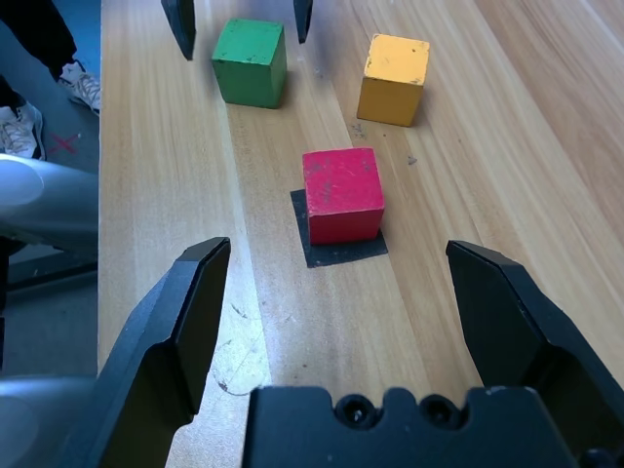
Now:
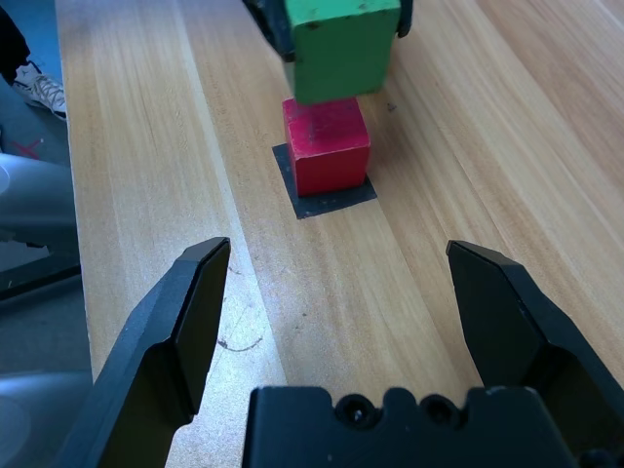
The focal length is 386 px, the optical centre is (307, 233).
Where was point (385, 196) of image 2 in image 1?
[396, 252]
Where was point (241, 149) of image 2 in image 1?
[260, 191]
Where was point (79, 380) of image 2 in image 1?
[87, 386]
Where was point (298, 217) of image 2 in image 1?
[309, 266]
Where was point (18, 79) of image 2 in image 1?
[63, 76]
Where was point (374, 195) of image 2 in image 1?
[385, 250]
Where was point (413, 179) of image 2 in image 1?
[426, 238]
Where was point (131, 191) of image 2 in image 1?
[152, 224]
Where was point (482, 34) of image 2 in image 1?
[510, 91]
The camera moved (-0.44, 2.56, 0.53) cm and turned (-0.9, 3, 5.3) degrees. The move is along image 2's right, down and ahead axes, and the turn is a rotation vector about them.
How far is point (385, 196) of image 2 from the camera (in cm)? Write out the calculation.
In image 1: (396, 252)
Lens distortion: small
Corrected for the turn = (396, 252) rotated by (0.9, -3, -5.3) degrees = (376, 238)
Disparity in y = 238 - 196 = 42 px
Pixels from centre = 238 - 233 = 5 px
Depth = (focal length * move down - pixels from centre * move ahead) / disparity = (386 * 2.56 - 5 * 0.53) / 42 = (988.16 - 2.65) / 42 = 985.51 / 42 = 23.5 cm
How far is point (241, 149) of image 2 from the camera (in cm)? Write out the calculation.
In image 1: (260, 191)
Lens distortion: small
Corrected for the turn = (260, 191) rotated by (0.9, -3, -5.3) degrees = (235, 190)
Disparity in y = 190 - 149 = 41 px
Pixels from centre = 190 - 233 = -43 px
Depth = (focal length * move down - pixels from centre * move ahead) / disparity = (386 * 2.56 - (-43) * 0.53) / 41 = (988.16 - (-22.79)) / 41 = 1010.95 / 41 = 24.7 cm
